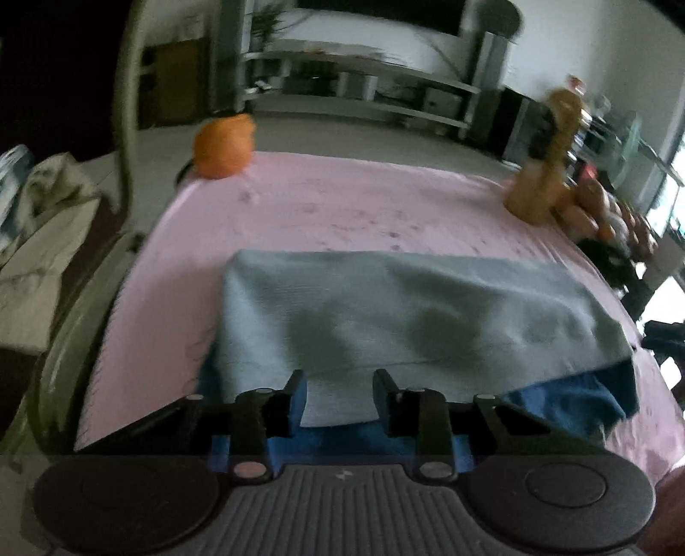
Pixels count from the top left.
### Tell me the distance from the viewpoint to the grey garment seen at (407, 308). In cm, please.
26.1 centimeters

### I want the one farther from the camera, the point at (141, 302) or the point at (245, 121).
the point at (245, 121)

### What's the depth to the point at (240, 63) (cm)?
156.4 centimeters

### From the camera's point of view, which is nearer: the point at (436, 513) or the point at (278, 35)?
the point at (436, 513)

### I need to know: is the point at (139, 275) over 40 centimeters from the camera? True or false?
false

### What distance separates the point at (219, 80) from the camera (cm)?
164.1 centimeters

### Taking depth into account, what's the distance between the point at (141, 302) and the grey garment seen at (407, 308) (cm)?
24.5 centimeters

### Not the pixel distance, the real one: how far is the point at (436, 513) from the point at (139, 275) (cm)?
33.5 centimeters

